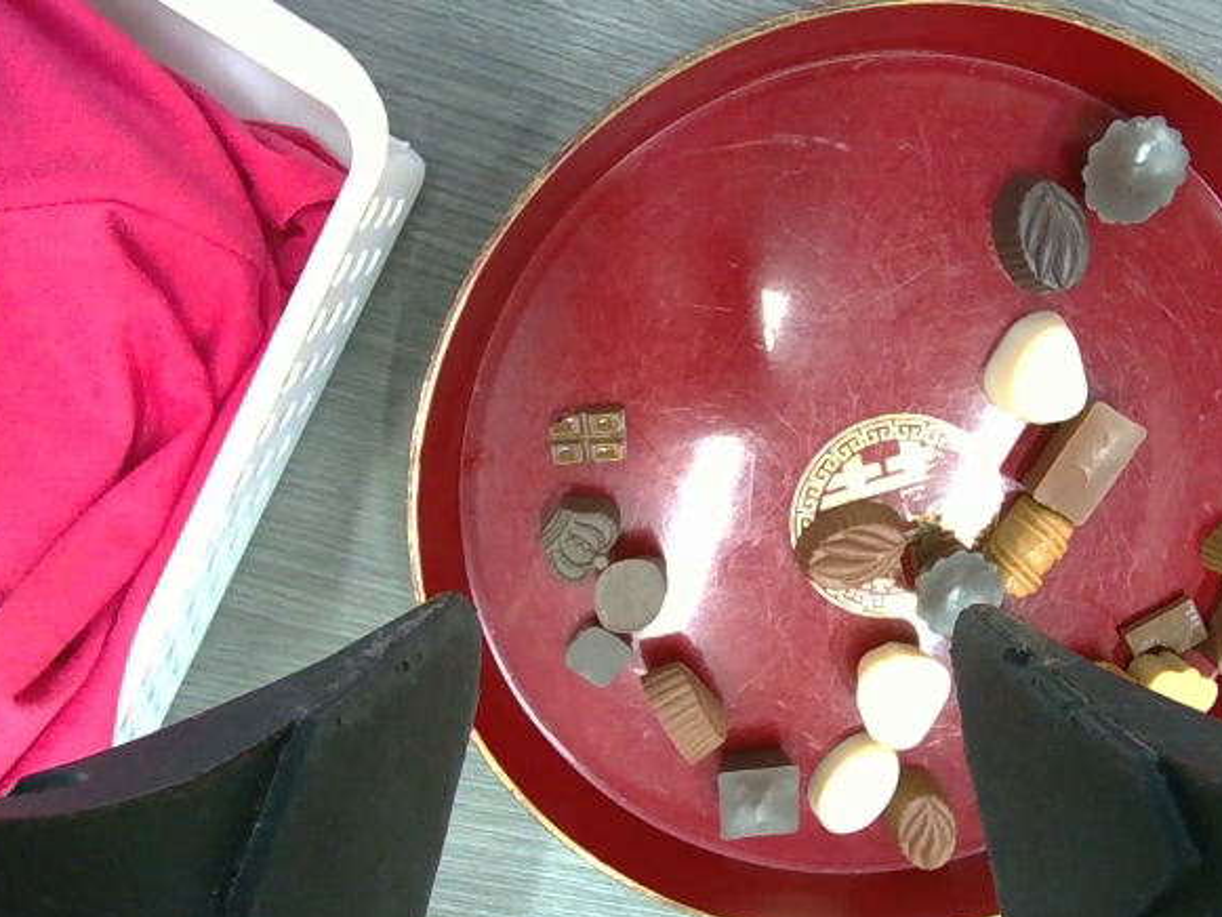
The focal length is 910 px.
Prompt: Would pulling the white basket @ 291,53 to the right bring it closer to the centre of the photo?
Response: Yes.

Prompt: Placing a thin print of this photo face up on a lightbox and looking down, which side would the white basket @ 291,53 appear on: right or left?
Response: Left.

